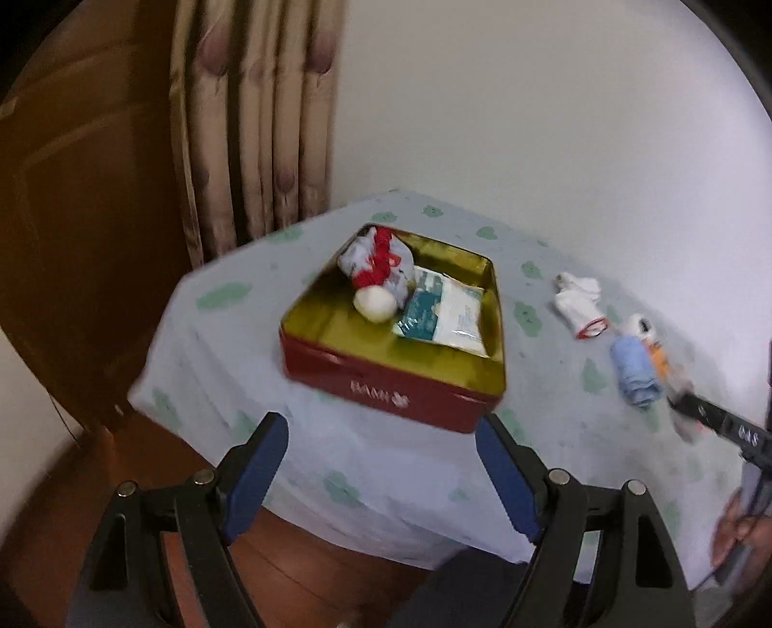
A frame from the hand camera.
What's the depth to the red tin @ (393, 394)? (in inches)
9 in.
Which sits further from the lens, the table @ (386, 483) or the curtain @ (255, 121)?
The farther one is the curtain.
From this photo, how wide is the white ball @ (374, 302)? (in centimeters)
roughly 4 cm
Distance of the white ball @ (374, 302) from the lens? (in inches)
I'd estimate 11 in.
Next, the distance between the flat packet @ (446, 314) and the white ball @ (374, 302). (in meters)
About 0.07 m.
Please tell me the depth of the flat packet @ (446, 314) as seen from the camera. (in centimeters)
It's 29 cm away.
